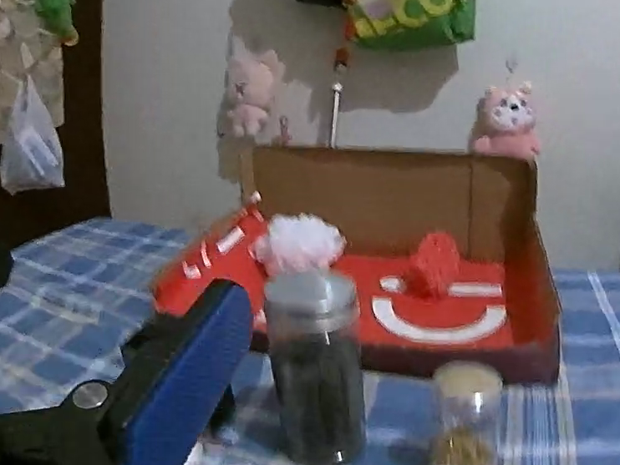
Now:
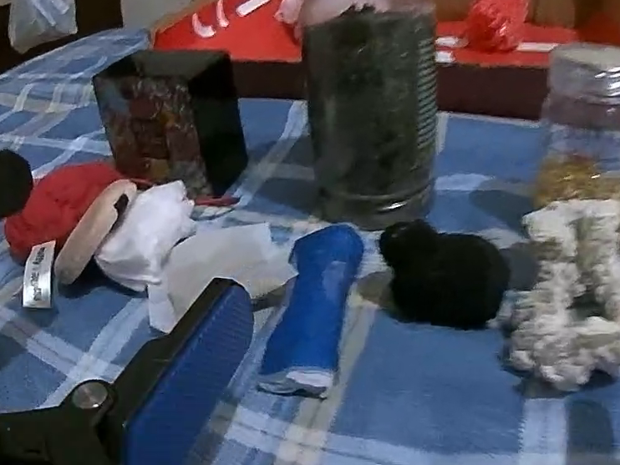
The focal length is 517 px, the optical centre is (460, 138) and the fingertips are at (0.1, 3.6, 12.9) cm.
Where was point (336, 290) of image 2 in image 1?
out of view
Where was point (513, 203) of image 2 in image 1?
[415, 458]
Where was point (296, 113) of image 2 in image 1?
[267, 368]
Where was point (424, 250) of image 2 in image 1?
out of view
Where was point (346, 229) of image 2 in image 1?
out of view
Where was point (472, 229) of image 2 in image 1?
out of view
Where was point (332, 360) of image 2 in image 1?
out of view
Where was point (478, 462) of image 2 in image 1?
out of view
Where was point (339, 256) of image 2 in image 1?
out of view
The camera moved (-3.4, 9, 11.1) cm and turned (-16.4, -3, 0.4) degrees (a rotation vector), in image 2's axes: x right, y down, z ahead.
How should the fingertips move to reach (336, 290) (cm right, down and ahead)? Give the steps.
In image 1: out of view, so can't triangulate
Estimated depth ≈ 16.6 cm
Right of the camera ≈ -4.2 cm
Down from the camera ≈ 5.1 cm
Offset = (right, down, depth) − fingertips = (-4.2, 5.1, 16.6) − (0.1, 3.6, 12.9) = (-4.3, 1.5, 3.7) cm
Would closing now pinch that exact spot? no
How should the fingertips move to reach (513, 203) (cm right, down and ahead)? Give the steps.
In image 1: (415, 458)
Lens distortion: too large to triangulate
Estimated depth ≈ 23.8 cm
Right of the camera = (x − centre x) × depth ÷ focal length = (513 − 460) × 23.8 ÷ 517 = 2.4 cm
Down from the camera = (y − centre y) × depth ÷ focal length = (203 − 138) × 23.8 ÷ 517 = 3.0 cm
Offset = (right, down, depth) − fingertips = (2.4, 3.0, 23.8) − (0.1, 3.6, 12.9) = (2.3, -0.6, 10.9) cm
Would closing now pinch that exact spot? no
